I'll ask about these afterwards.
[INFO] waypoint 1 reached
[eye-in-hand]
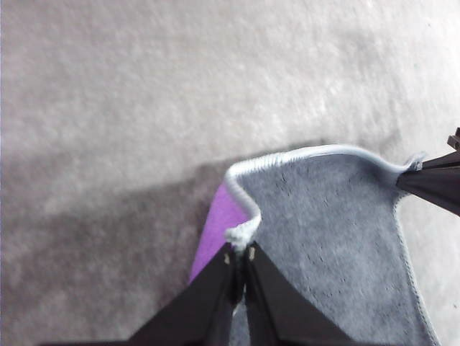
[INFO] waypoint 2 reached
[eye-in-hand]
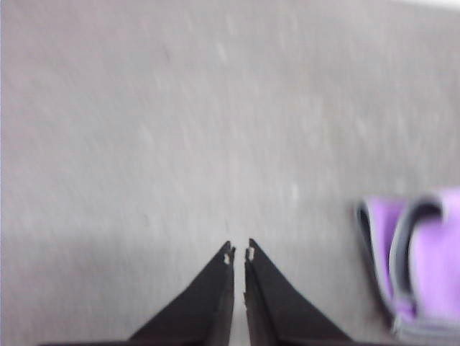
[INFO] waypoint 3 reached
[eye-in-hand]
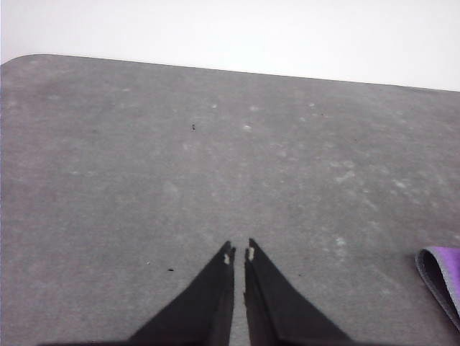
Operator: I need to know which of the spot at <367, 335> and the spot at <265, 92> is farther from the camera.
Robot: The spot at <265, 92>
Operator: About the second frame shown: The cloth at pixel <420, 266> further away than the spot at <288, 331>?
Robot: Yes
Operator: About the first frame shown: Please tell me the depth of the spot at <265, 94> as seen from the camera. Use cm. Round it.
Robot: 19 cm
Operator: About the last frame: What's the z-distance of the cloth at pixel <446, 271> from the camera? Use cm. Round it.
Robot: 25 cm
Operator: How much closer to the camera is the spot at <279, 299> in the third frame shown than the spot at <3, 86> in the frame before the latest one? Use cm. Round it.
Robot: 28 cm
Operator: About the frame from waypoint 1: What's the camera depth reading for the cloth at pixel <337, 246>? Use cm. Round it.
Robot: 21 cm
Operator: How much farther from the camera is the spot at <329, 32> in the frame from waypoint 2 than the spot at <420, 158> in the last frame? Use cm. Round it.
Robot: 11 cm
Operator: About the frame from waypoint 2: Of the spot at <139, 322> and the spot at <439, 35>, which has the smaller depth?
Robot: The spot at <139, 322>
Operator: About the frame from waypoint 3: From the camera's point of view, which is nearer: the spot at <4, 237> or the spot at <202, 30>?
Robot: The spot at <4, 237>
